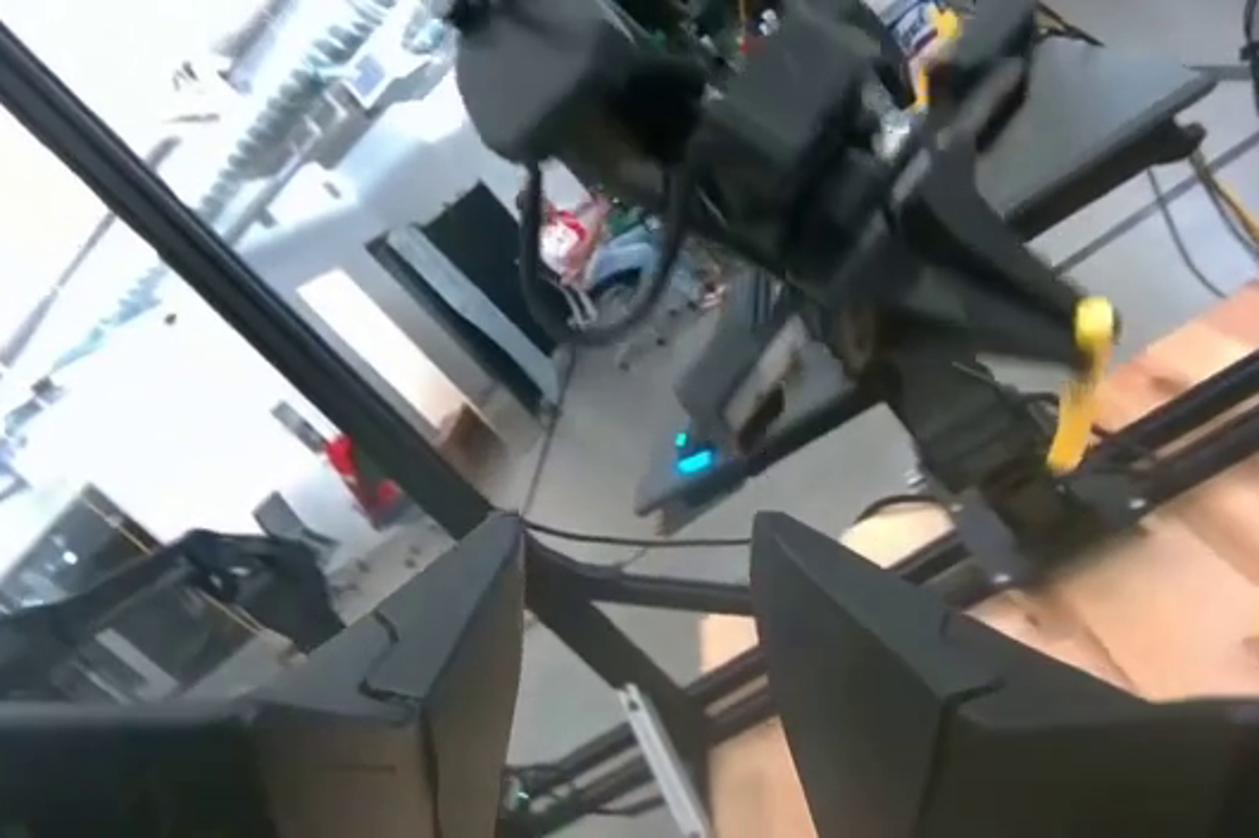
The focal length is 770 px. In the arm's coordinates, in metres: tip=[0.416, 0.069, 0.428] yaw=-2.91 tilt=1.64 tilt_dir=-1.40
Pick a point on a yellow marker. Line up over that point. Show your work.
Yellow marker: pixel (1095, 313)
Spot straight below the gripper: below the image
Error right in the image ≈ 0.124 m
Error up in the image ≈ 0.133 m
Image right, in the arm's axes = (cos(yaw), sin(yaw)) = (cos(-2.91), sin(-2.91)) = (-0.973, -0.230)
Image up, in the arm's axes = (-sin(yaw), cos(yaw)) = (0.230, -0.973)
Move = error right × image right + error up × image up = 0.124 × (-0.973, -0.230) + 0.133 × (0.230, -0.973) = (-0.090, -0.158) m
Target = tip + move = (0.416, 0.069) + (-0.090, -0.158) = (0.326, -0.089) m
Length of the move = √((-0.090)² + (-0.158)²) = 0.182 m
Lined up already (within 0.02 m)? 0.182 ≥ 0.02, so no
